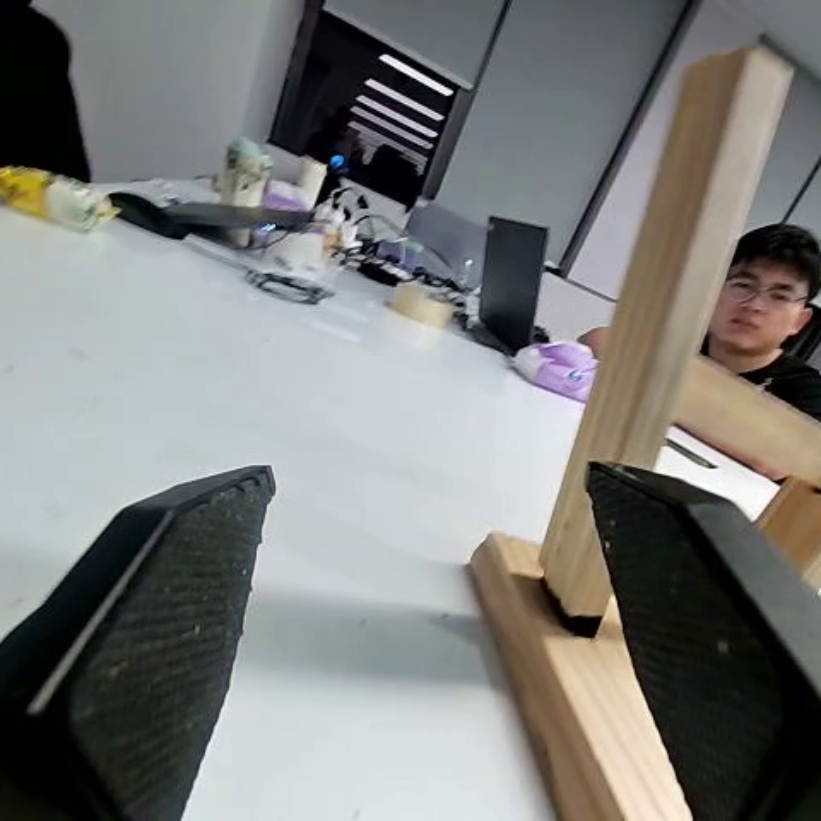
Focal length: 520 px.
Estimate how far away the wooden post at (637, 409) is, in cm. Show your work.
Real size ≈ 21.9 cm
Opposite edges: (571, 629), (746, 51)
Apparent size = √((746 - 571)² + (629 - 51)²) = 604 px
Depth = focal length · real size / apparent size = 520 · 21.9 / 604 = 18.9 cm
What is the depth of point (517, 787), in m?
0.171
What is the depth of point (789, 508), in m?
0.254
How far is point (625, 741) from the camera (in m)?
0.179
